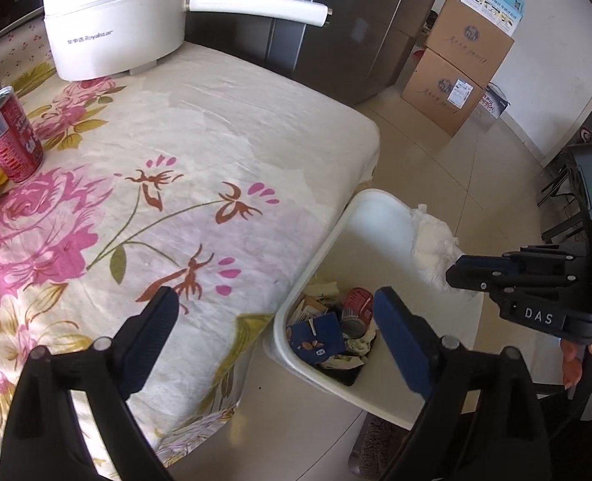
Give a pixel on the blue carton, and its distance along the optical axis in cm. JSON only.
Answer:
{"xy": [320, 336], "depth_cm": 38.5}

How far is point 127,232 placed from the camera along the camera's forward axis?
146 millimetres

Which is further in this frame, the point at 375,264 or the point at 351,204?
the point at 375,264

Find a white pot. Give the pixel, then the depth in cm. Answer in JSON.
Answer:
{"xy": [115, 33], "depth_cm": 16.1}

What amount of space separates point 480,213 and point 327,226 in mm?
878

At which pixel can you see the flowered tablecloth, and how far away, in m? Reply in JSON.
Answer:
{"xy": [203, 146], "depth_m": 0.197}

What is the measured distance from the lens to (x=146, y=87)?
0.726 feet

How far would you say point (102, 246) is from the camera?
13.6 centimetres

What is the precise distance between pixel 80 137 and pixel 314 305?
409mm

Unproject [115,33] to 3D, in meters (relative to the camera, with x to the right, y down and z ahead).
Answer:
(-0.200, -0.231, 0.161)

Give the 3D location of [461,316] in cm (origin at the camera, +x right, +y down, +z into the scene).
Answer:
(21.7, 10.2, 27.4)

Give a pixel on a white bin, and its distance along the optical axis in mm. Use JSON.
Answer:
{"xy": [378, 217], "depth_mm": 312}

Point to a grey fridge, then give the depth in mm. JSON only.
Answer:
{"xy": [349, 20], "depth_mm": 361}

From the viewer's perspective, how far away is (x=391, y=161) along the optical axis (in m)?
0.728

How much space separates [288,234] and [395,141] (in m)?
0.779

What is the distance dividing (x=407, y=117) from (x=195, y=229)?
41.38 inches

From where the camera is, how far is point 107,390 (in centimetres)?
4.6

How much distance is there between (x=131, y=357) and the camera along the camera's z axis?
0.211 ft

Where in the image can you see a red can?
(8,137)

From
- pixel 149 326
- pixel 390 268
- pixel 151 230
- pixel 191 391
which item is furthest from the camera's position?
pixel 390 268

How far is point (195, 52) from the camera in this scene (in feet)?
0.926

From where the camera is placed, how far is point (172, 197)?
16.7 cm

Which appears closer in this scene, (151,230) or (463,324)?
(151,230)
